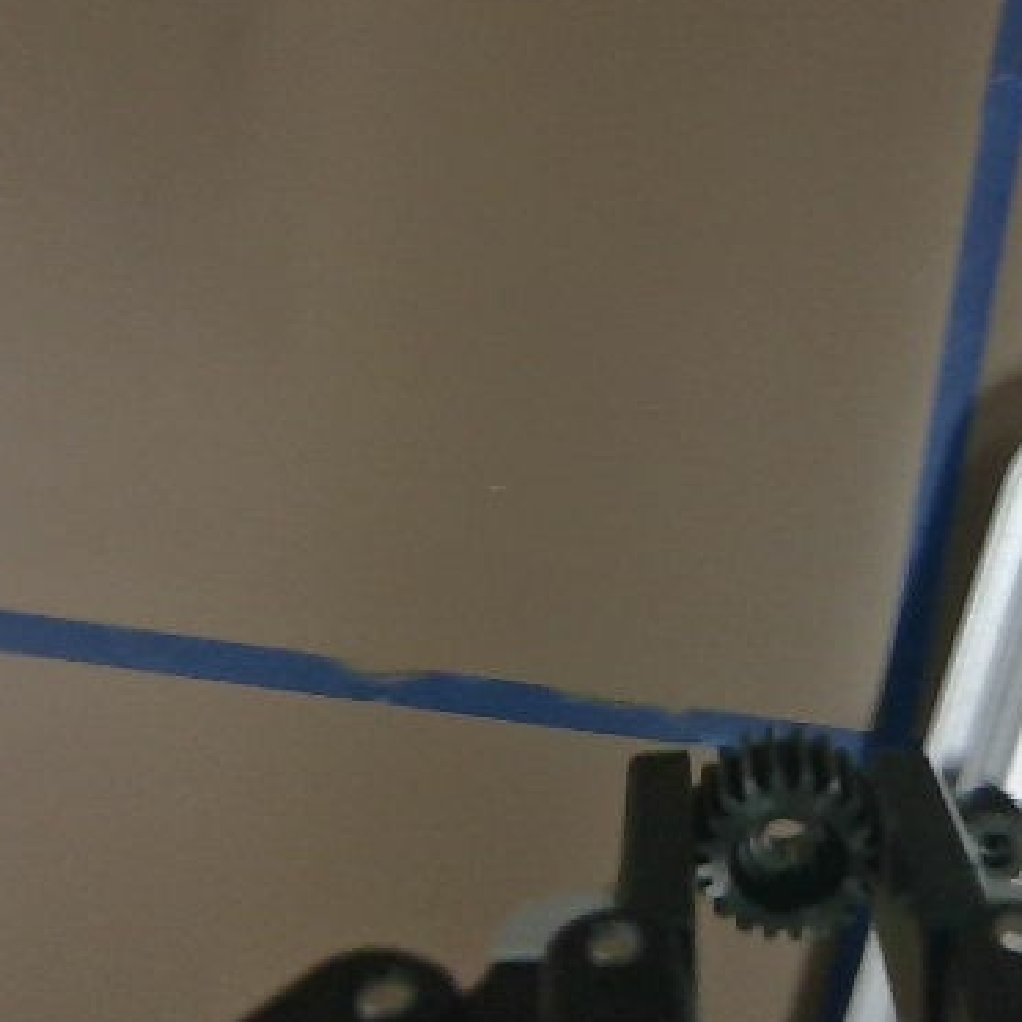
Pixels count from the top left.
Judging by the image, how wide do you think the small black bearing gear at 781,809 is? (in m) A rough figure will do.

Just about 0.02 meters.

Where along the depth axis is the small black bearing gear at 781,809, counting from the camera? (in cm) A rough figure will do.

Roughly 14 centimeters from the viewpoint.

